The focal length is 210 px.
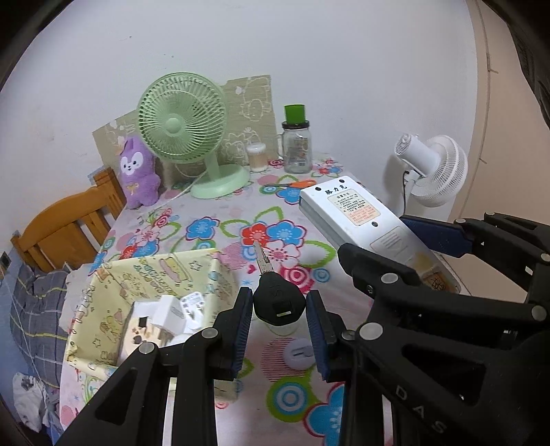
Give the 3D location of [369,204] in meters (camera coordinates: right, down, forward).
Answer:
(0.063, -0.024, 0.134)

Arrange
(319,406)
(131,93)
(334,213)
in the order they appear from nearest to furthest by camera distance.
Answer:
(334,213)
(319,406)
(131,93)

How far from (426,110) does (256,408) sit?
107.8 centimetres

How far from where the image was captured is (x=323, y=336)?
0.073 m

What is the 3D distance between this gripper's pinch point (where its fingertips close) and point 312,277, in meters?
0.187

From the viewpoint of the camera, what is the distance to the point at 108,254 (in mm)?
404

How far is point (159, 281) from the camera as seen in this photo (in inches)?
9.96

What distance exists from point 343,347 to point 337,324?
13 millimetres

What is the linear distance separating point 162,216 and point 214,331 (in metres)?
0.503

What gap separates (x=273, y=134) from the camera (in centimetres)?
61.3

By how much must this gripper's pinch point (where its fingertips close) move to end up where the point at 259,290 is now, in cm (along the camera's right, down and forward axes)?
(-1.1, -0.4, -0.4)

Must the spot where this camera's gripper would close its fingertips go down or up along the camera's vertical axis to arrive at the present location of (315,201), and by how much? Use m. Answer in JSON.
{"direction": "up", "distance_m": 0.060}

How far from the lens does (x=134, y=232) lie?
45.3cm

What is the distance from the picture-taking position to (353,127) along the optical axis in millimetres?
637

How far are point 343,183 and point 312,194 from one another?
0.098 ft

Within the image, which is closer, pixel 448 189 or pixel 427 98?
pixel 448 189

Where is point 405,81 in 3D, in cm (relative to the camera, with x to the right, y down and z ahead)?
(49.1, -60.5, 52.2)

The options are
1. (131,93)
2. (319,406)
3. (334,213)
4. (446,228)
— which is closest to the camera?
(446,228)

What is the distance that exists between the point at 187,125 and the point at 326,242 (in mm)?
353

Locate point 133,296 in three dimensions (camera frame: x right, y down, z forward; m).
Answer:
(-0.230, 0.091, 0.274)

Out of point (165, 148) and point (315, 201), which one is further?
point (165, 148)

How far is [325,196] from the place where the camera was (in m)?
0.137

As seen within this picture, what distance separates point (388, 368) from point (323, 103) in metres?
0.720

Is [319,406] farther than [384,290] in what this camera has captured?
Yes

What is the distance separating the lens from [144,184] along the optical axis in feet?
1.674

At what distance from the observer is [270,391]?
0.193m

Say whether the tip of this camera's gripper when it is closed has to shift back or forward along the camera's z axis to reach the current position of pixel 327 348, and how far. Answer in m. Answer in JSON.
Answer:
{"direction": "back", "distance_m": 0.065}
